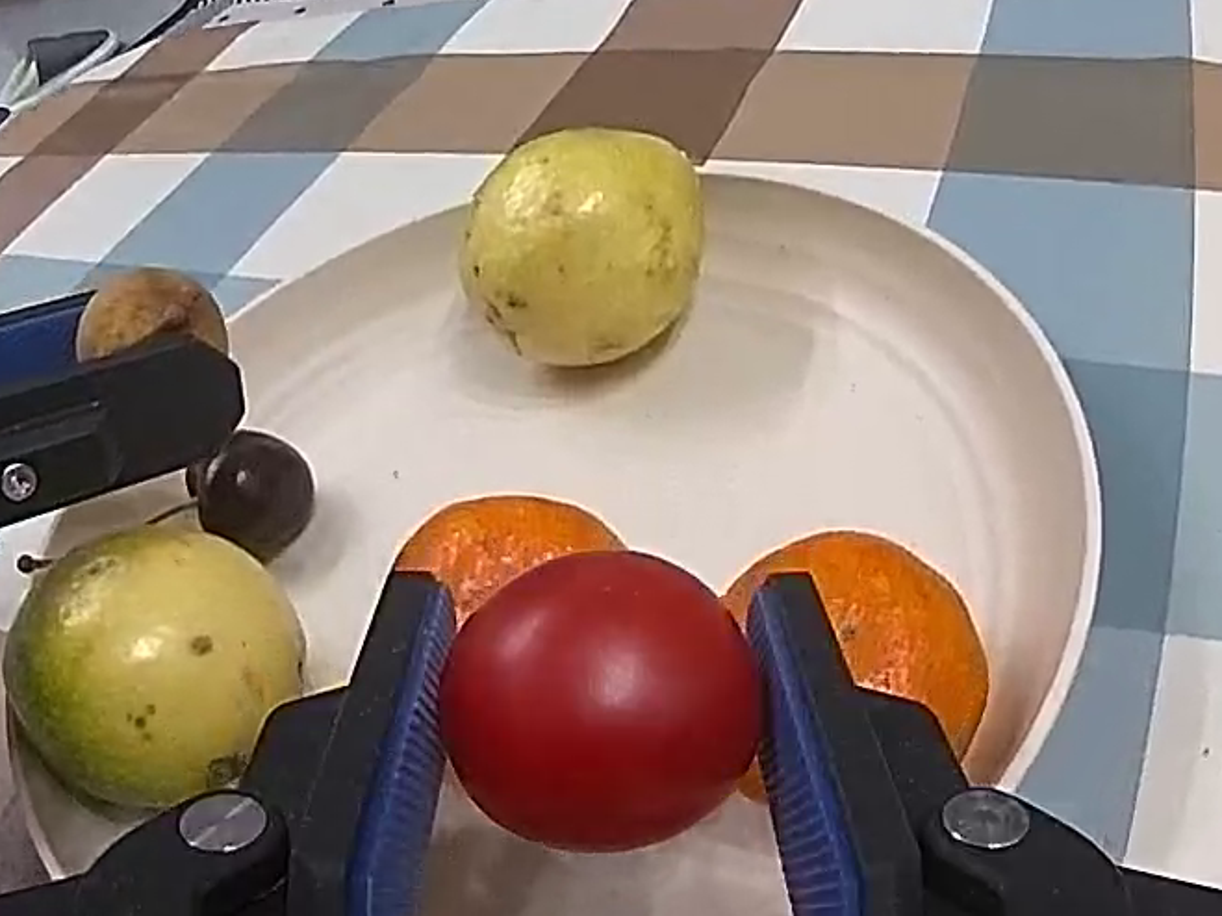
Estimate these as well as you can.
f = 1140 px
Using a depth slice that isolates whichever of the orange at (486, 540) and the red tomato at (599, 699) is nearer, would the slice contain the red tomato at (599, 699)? yes
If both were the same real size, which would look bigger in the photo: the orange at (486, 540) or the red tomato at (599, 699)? the red tomato
